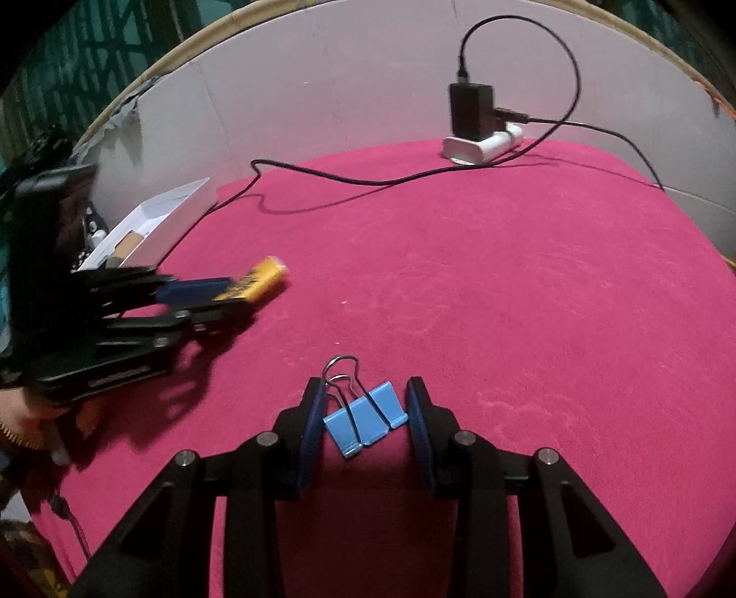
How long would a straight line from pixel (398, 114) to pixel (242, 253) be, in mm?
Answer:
287mm.
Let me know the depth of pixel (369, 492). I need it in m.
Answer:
0.103m.
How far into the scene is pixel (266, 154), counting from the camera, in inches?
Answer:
15.0in.
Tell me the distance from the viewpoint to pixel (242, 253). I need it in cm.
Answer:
24.6cm.
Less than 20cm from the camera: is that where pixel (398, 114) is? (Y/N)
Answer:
N.
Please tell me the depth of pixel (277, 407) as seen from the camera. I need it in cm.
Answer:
13.8cm.
